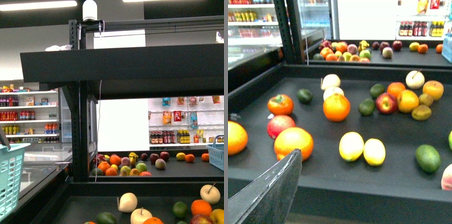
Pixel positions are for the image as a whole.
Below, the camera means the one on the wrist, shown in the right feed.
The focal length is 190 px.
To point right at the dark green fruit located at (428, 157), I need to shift 15.9 cm right and 25.4 cm down.
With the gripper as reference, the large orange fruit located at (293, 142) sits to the left.
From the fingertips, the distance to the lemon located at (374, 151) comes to 38.6 cm.
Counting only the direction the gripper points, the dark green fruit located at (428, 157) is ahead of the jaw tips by 26.8 cm.
